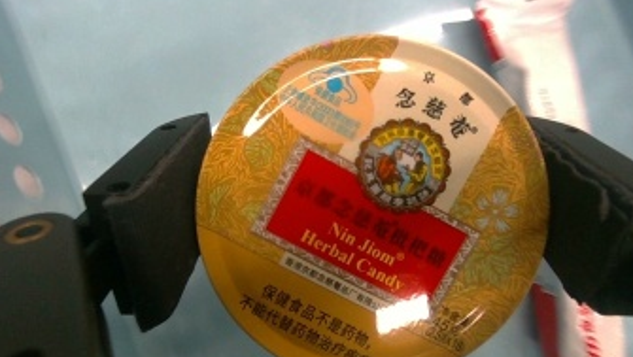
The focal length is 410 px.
[request] How do point [206, 48] and point [261, 127] compare, which is closer to the camera?
[reply] point [261, 127]
[request] Depth check: is point [182, 38] in front of point [25, 161] from the camera's point of view?
[reply] No
[request] I'd like the distance from the camera to point [359, 263]. Measure in cm. Number only.
[reply] 7.3
[request] How far into the scene is point [488, 252], counting from the camera, in cm? Number only.
[reply] 7.2
[request] Report the depth value at point [159, 312]. Measure in cm. Number only.
[reply] 7.3
[request] dist point [182, 38] to point [359, 263], in cm? Number only.
[reply] 10.0
